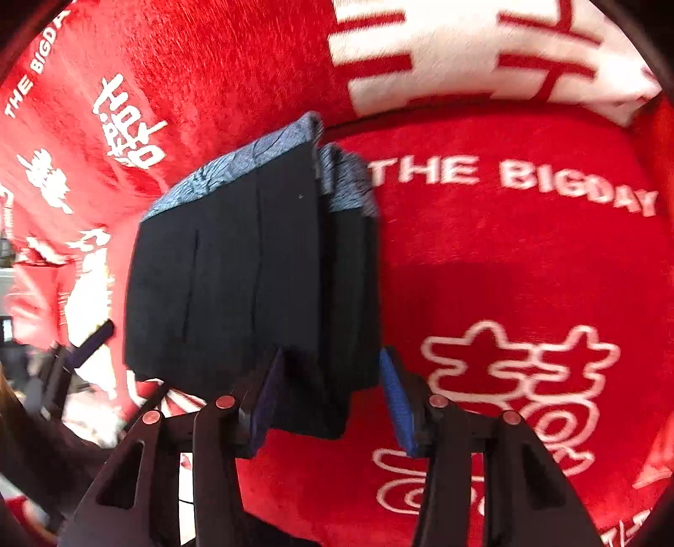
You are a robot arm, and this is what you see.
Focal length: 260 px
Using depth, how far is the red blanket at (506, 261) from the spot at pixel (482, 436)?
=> 13.2 cm
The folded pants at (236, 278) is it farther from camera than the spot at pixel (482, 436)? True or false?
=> true
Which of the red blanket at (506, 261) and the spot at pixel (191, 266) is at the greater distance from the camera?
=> the spot at pixel (191, 266)
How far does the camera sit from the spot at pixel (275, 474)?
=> 19.7 cm
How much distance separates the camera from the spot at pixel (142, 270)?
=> 21.5 cm
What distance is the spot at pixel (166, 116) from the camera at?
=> 17.3 cm
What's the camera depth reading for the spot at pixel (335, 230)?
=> 14.8 cm
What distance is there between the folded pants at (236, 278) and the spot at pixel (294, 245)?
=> 4.8 cm
